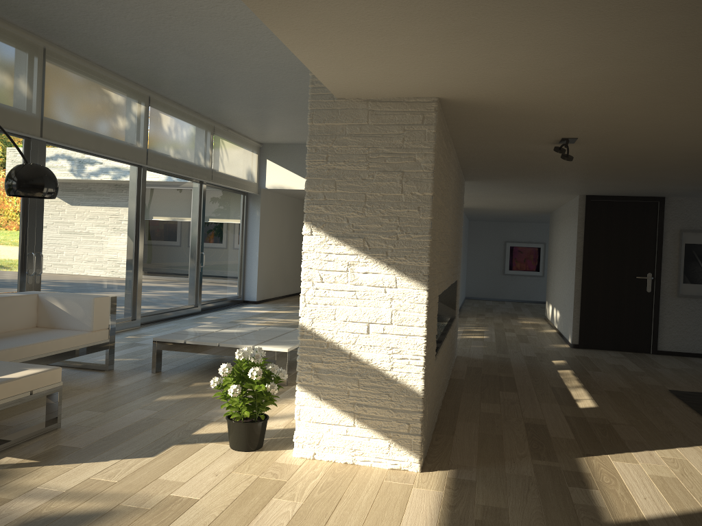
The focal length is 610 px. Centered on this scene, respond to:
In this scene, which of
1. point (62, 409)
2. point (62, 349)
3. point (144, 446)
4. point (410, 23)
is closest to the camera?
point (410, 23)

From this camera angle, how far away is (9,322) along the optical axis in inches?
189

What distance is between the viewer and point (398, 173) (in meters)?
3.18

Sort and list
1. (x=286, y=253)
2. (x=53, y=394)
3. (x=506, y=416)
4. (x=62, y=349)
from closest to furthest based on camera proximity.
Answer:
1. (x=53, y=394)
2. (x=506, y=416)
3. (x=62, y=349)
4. (x=286, y=253)

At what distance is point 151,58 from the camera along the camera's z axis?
21.0ft

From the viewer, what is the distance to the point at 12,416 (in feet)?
12.6

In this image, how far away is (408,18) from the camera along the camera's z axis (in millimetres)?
2084

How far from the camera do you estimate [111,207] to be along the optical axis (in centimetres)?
721

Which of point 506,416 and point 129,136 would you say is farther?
point 129,136

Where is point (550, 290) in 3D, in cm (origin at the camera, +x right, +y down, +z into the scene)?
(347, 62, 1056)

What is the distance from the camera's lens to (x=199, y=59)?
6.34m

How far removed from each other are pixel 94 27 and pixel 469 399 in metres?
4.63

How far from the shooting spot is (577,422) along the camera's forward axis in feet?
14.0

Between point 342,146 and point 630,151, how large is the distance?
7.98 feet

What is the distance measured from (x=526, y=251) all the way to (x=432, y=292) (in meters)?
12.1

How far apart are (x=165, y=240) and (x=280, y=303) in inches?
144

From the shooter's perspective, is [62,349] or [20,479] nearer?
[20,479]

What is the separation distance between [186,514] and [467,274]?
1309 cm

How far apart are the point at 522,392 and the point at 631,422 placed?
98 centimetres

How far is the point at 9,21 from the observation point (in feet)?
17.9

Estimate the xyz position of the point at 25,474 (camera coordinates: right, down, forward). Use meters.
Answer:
(-1.56, 1.05, 2.91)

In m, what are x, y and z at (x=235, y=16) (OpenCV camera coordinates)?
(-0.97, -2.00, 5.10)
